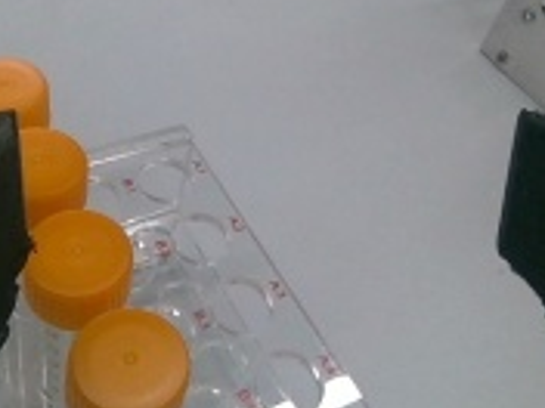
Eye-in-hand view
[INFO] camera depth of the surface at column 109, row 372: 4.3 in.
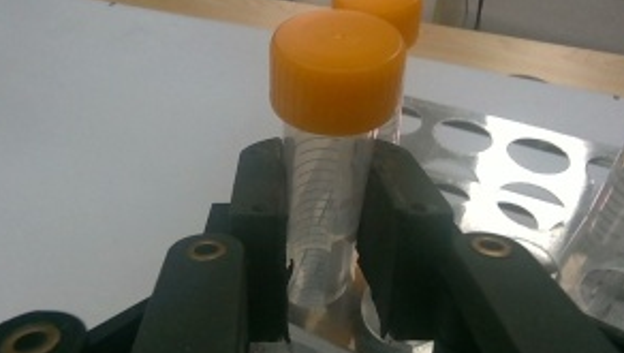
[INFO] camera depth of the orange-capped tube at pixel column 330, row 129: 2.5 in.
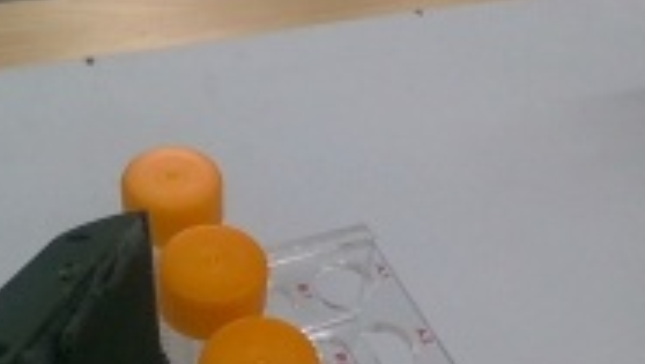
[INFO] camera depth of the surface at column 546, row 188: 14.2 in.
